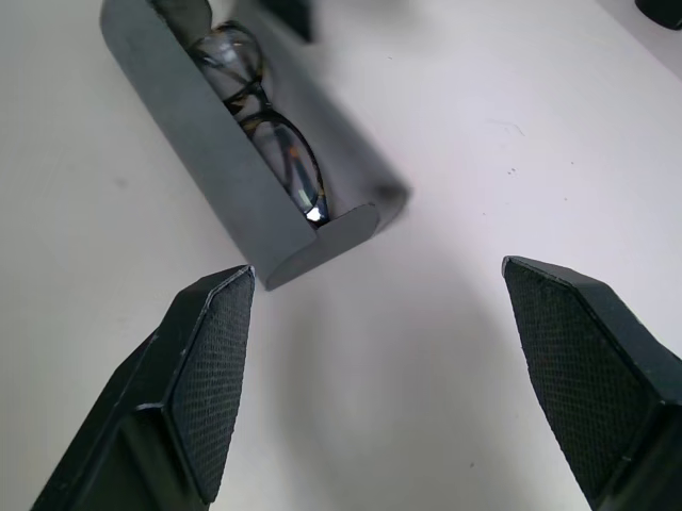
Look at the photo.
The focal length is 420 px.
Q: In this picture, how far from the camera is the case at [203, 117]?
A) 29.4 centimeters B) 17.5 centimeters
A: B
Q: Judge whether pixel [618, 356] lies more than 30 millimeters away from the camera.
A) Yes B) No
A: A
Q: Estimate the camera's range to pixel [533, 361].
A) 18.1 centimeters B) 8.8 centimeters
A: B
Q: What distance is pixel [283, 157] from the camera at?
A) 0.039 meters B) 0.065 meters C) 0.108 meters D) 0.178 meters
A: D
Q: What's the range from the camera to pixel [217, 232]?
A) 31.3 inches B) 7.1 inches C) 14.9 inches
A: B
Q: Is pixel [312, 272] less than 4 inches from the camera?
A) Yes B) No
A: B
